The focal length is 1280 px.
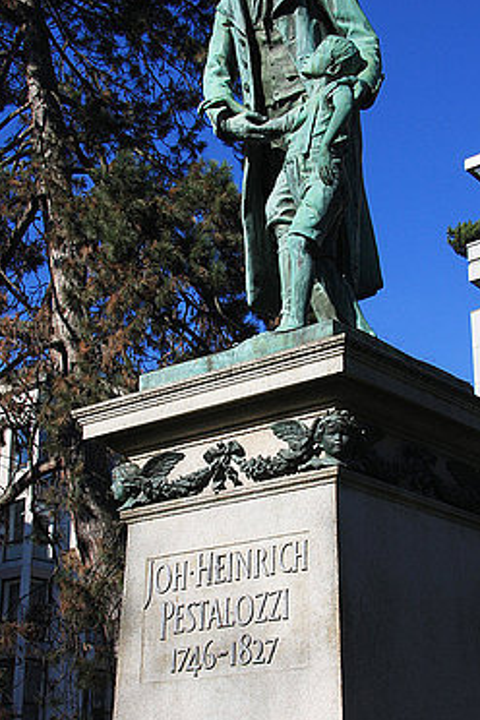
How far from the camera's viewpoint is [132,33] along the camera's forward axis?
18.8 meters

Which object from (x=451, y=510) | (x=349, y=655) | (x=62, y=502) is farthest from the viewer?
(x=62, y=502)

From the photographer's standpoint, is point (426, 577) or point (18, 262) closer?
point (426, 577)

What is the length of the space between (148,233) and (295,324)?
10.3 m

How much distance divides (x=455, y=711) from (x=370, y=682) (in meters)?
0.69

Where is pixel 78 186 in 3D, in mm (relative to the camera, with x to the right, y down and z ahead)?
(-2223, -2383, 17695)

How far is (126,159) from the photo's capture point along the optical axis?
54.9 feet

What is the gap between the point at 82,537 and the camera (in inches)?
607

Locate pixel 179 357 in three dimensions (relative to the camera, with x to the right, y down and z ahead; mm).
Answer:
(-738, -35, 15542)

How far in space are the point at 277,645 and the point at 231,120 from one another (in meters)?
2.96

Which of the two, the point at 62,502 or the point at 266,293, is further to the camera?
the point at 62,502

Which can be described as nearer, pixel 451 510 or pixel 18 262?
pixel 451 510

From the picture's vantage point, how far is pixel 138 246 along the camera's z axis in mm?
16418

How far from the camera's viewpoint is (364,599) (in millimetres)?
5664

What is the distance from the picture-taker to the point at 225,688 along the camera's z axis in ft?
19.2

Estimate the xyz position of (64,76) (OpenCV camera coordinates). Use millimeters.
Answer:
(-2571, -4164, 18905)

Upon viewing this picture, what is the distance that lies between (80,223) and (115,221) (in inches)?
31.2

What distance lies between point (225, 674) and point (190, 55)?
14.2m

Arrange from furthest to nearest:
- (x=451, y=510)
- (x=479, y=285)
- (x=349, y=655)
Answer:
(x=479, y=285) → (x=451, y=510) → (x=349, y=655)

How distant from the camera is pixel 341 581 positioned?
5578mm

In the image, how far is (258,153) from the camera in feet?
24.1

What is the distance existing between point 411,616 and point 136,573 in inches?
57.1

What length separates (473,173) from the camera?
39.5m
